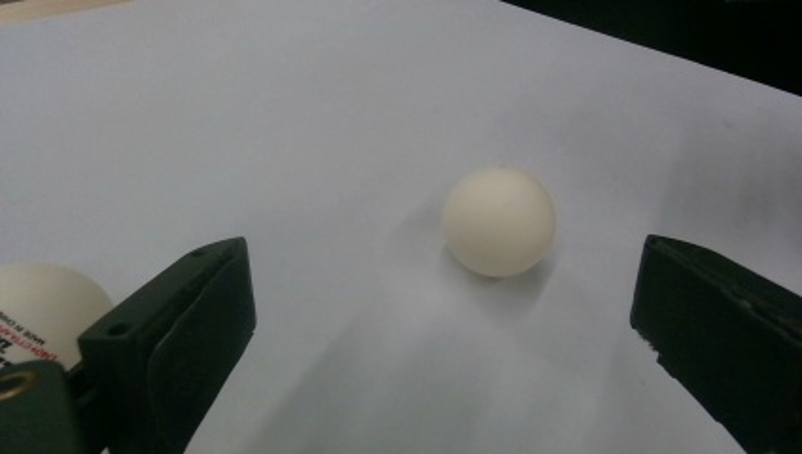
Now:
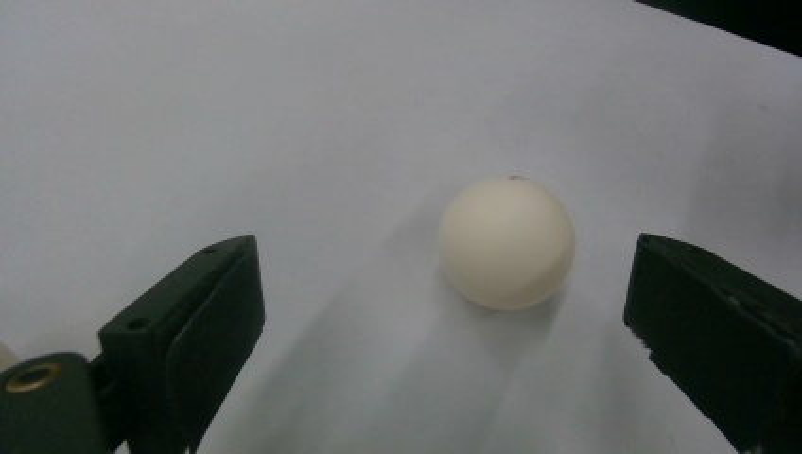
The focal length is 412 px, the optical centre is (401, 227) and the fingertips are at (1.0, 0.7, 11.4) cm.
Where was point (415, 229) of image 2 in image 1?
[422, 220]
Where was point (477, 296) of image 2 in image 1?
[478, 265]
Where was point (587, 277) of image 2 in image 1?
[571, 258]
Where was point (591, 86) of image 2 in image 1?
[576, 106]
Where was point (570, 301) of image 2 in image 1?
[556, 275]
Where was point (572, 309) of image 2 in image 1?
[558, 281]
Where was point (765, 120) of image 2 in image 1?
[729, 135]
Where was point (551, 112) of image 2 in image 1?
[540, 128]
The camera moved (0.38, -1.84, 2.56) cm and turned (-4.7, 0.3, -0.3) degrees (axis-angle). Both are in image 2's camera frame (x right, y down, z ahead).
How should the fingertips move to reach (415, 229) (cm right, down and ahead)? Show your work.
Same point in image 1: (422, 220)
Lens distortion: small
With the camera's turn undone = (422, 220) rotated by (4.7, -0.3, 0.3) degrees = (420, 186)
Shift in y = 186 − 229 = -43 px
Pixels from centre = 186 − 227 = -41 px
Depth = (focal length × move down − pixels from centre × move ahead) / shift = (412 × (-1.84) − (-41) × 2.56) / (-43) = (-758.08 − (-104.96)) / (-43) = -653.12 / (-43) = 15.2 cm
Right of the camera = (x − centre x) × depth / focal length = (415 − 401) × 15.2 / 412 = 0.5 cm
Down from the camera = (y − centre y) × depth / focal length = (229 − 227) × 15.2 / 412 = 0.1 cm
Offset = (right, down, depth) − fingertips = (0.5, 0.1, 15.2) − (1.0, 0.7, 11.4) = (-0.5, -0.6, 3.8) cm
Between the fingers? no
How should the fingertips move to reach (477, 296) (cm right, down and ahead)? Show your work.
Same point in image 1: (478, 265)
Lens distortion: small
With the camera's turn undone = (478, 265) rotated by (4.7, -0.3, 0.3) degrees = (475, 231)
Shift in y = 231 − 296 = -65 px
Pixels from centre = 231 − 227 = 4 px
Depth = (focal length × move down − pixels from centre × move ahead) / shift = (412 × (-1.84) − 4 × 2.56) / (-65) = (-758.08 − 10.24) / (-65) = -768.32 / (-65) = 11.8 cm
Right of the camera = (x − centre x) × depth / focal length = (477 − 401) × 11.8 / 412 = 2.2 cm
Down from the camera = (y − centre y) × depth / focal length = (296 − 227) × 11.8 / 412 = 2.0 cm
Offset = (right, down, depth) − fingertips = (2.2, 2.0, 11.8) − (1.0, 0.7, 11.4) = (1.2, 1.3, 0.4) cm
Between the fingers? maybe
